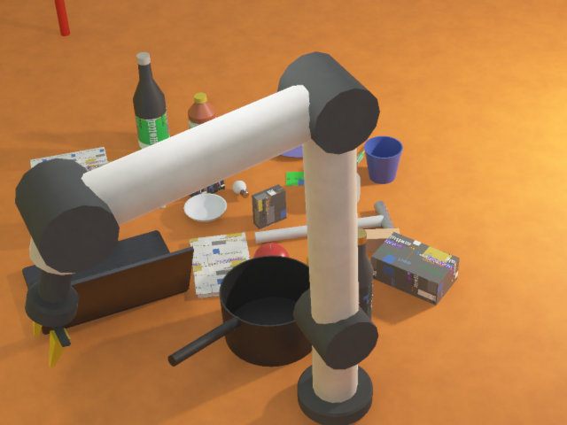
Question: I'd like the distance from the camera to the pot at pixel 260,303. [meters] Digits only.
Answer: 2.09

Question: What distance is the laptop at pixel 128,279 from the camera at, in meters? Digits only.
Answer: 1.96

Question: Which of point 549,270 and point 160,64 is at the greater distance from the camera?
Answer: point 160,64

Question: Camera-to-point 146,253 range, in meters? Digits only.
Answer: 2.21

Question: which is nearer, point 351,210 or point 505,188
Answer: point 351,210

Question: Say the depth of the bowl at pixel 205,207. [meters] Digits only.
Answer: 2.34

